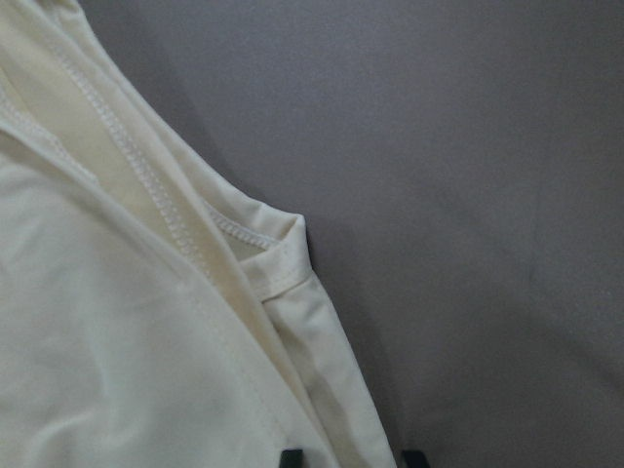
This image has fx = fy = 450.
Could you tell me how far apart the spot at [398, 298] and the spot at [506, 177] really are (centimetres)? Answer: 5.9 centimetres
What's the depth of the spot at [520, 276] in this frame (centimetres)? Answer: 15.9 centimetres
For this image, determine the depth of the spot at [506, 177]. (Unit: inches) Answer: 6.5 inches
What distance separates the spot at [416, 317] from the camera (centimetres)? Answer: 16.2 centimetres
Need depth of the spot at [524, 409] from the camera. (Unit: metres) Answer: 0.153 metres
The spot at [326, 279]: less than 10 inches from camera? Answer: yes
